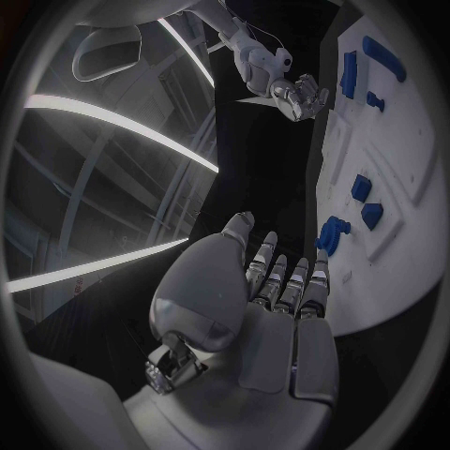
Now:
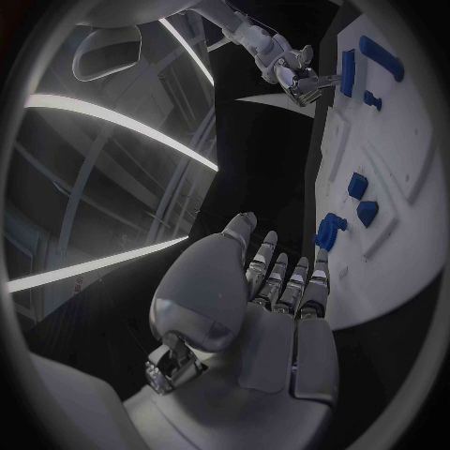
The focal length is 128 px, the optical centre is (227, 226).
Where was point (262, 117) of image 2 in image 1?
[262, 119]
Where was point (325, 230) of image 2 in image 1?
[328, 233]
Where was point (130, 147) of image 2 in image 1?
[131, 149]
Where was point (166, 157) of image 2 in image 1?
[166, 159]
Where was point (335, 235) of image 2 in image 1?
[338, 239]
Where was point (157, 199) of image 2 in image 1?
[158, 200]
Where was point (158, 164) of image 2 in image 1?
[159, 166]
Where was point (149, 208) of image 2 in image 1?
[149, 210]
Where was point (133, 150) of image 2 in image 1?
[133, 151]
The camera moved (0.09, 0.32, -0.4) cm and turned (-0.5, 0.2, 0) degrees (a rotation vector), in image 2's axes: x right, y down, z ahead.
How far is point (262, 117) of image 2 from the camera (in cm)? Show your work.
Match in image 1: (262, 119)
Lens distortion: too large to triangulate
Estimated depth ≈ 105.3 cm
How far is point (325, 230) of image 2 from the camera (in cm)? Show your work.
Match in image 1: (328, 233)
Lens distortion: too large to triangulate
Estimated depth ≈ 17.4 cm
